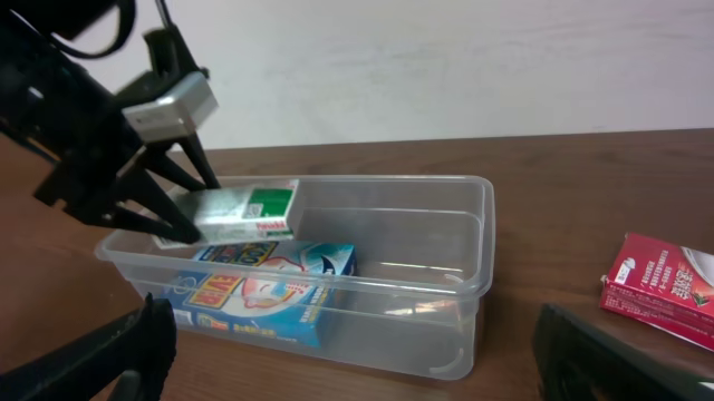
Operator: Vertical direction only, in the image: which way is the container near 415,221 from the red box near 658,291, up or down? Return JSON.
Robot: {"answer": "up"}
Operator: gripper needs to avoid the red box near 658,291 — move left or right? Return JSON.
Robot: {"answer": "left"}
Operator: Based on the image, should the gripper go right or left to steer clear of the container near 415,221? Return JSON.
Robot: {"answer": "left"}
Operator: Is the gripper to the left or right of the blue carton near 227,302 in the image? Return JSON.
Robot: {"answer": "right"}
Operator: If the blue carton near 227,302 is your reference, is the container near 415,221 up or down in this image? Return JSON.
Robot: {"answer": "up"}
